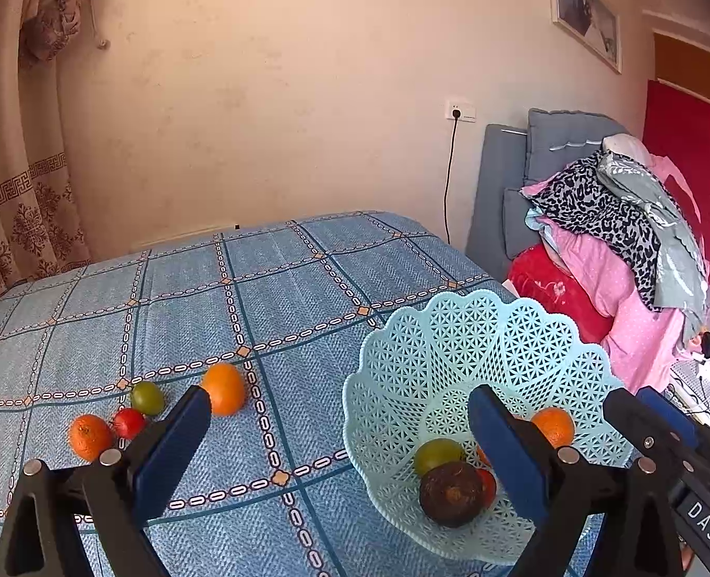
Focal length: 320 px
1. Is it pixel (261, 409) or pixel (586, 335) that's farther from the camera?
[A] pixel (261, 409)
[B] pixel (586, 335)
B
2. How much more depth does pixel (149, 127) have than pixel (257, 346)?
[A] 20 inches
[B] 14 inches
A
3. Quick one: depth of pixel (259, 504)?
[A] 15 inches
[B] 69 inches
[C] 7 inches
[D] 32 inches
C
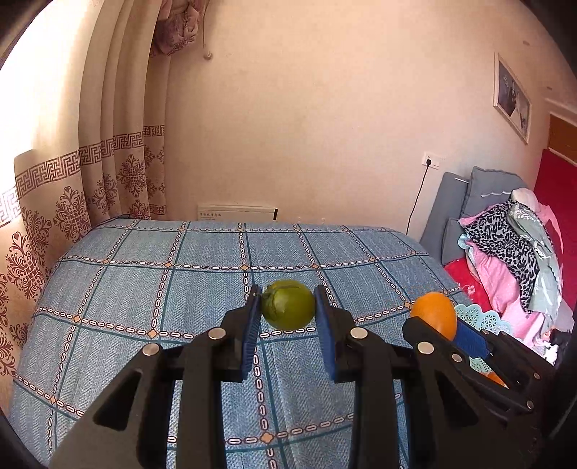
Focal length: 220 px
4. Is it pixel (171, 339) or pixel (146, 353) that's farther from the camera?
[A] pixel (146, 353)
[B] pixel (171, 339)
B
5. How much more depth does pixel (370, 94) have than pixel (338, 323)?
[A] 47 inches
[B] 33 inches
B
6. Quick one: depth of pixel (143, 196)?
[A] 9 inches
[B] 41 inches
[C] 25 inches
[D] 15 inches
C
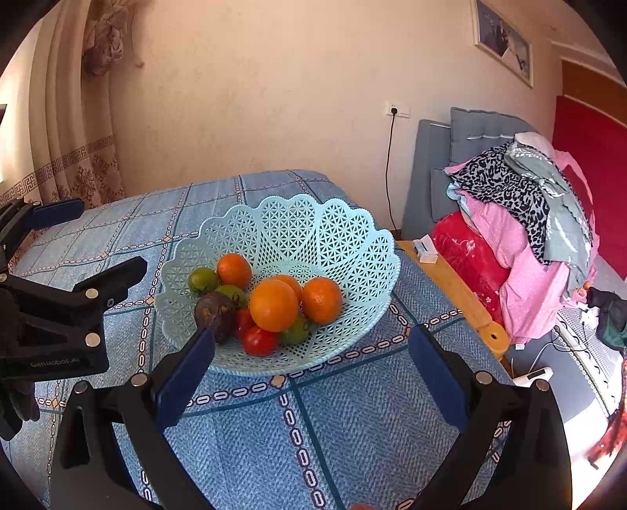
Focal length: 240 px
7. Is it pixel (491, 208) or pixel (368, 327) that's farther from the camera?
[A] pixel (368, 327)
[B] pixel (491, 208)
B
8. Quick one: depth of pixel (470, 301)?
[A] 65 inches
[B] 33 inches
B
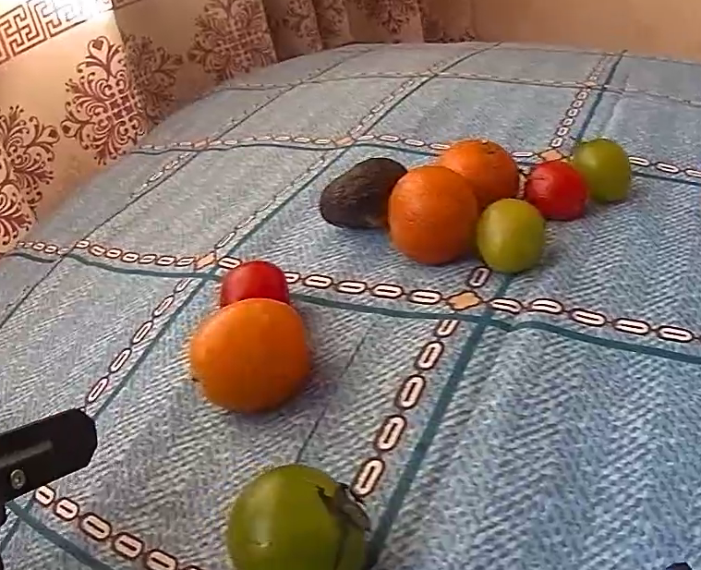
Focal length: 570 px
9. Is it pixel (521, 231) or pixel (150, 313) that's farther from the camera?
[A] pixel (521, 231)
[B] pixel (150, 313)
B
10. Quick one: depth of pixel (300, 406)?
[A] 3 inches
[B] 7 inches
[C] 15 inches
B
